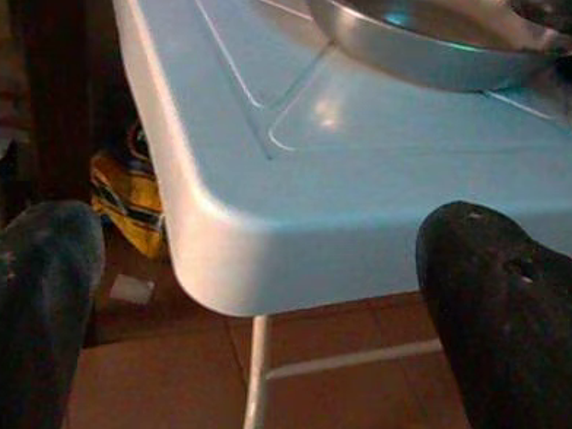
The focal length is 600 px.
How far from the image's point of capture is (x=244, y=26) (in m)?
0.280

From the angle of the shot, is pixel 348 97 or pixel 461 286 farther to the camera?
pixel 348 97

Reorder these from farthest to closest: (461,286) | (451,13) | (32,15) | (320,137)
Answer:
(32,15)
(451,13)
(320,137)
(461,286)

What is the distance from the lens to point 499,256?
0.083 metres

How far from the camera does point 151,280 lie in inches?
39.58

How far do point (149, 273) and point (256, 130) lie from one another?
0.845 meters

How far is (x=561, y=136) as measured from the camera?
250 millimetres

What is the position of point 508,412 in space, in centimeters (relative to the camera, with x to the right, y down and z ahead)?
(2.6, 2.3, 7.3)

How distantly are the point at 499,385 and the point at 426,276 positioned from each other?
28 millimetres

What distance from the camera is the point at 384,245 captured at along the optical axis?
0.630 ft

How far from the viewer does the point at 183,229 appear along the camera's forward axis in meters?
0.209

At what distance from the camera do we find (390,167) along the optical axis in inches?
8.36

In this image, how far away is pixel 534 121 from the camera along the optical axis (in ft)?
0.841

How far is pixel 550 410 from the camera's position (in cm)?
6.7

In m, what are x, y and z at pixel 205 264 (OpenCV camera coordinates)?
(-0.028, 0.017, 0.200)

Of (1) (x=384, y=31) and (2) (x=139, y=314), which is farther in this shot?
(2) (x=139, y=314)

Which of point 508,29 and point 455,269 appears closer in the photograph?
point 455,269

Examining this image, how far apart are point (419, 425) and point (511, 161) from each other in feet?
2.558

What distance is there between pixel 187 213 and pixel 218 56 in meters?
0.085

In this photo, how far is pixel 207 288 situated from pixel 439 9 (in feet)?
0.693

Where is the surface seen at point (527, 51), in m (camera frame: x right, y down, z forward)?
(0.095, -0.065, 0.245)

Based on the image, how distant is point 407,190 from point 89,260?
0.132m

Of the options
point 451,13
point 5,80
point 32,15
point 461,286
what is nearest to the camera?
point 461,286
